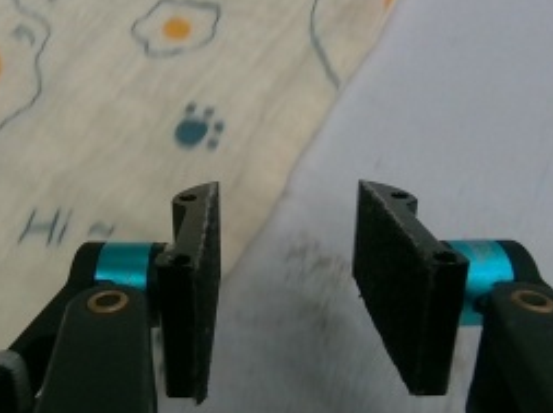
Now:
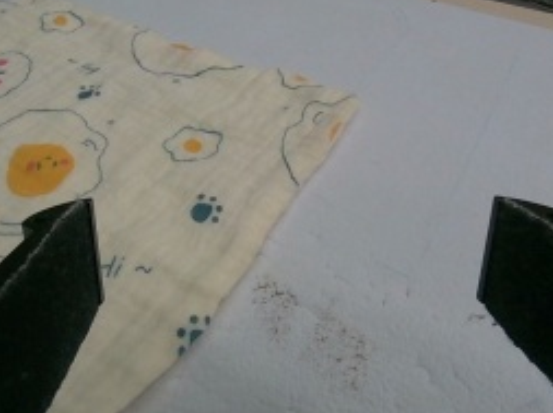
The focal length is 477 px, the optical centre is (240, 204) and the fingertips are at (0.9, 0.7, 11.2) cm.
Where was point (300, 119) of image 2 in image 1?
out of view
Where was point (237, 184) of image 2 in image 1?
[245, 87]
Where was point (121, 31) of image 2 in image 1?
out of view
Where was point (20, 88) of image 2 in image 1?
out of view
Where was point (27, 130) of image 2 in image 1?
out of view
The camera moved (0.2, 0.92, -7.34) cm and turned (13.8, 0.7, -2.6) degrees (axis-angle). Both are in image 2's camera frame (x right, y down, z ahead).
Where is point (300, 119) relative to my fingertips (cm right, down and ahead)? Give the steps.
Same point in image 1: out of view, so can't triangulate
Depth ~ 25.7 cm
Right of the camera = (x - centre x) * depth / focal length = (300 - 240) * 25.7 / 477 = 3.2 cm
Down from the camera = (y - centre y) * depth / focal length = (119 - 204) * 25.7 / 477 = -4.6 cm
Offset = (right, down, depth) - fingertips = (3.2, -4.6, 25.7) - (0.9, 0.7, 11.2) = (2.3, -5.3, 14.5) cm
Between the fingers? no
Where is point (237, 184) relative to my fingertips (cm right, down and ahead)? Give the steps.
Same point in image 1: (245, 87)
Lens distortion: small
Without the rotation = (245, 87) rotated by (-13.8, -0.7, 2.6) degrees = (242, 204)
Shift in y = 204 - 184 = 20 px
Pixels from centre = 204 - 204 = 0 px
Depth = (focal length * move down - pixels from centre * move ahead) / shift = (477 * 0.92 - 0 * (-7.34)) / 20 = (438.84 - 0) / 20 = 438.84 / 20 = 21.9 cm
Right of the camera = (x - centre x) * depth / focal length = (237 - 240) * 21.9 / 477 = -0.1 cm
Down from the camera = (y - centre y) * depth / focal length = (184 - 204) * 21.9 / 477 = -0.9 cm
Offset = (right, down, depth) - fingertips = (-0.1, -0.9, 21.9) - (0.9, 0.7, 11.2) = (-1.0, -1.6, 10.7) cm
Between the fingers? no
